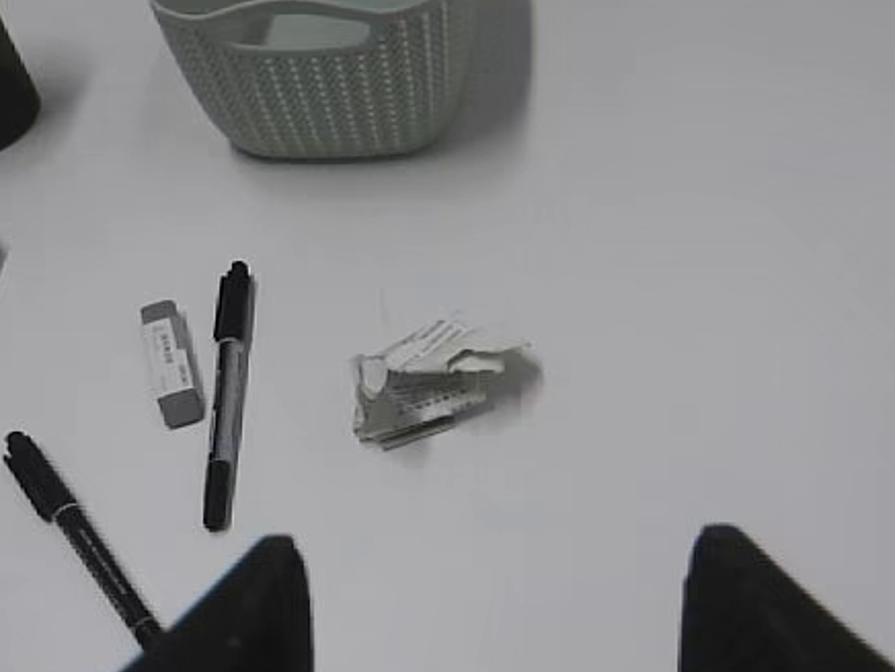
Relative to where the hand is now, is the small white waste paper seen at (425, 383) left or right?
left
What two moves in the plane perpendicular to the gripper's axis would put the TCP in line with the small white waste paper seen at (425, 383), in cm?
left by 2.5, down by 9.1
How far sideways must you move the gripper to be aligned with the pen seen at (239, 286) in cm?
left by 11.1
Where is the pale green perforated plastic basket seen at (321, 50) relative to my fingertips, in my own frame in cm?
left by 7.2, up by 2.7, forward by 37.5
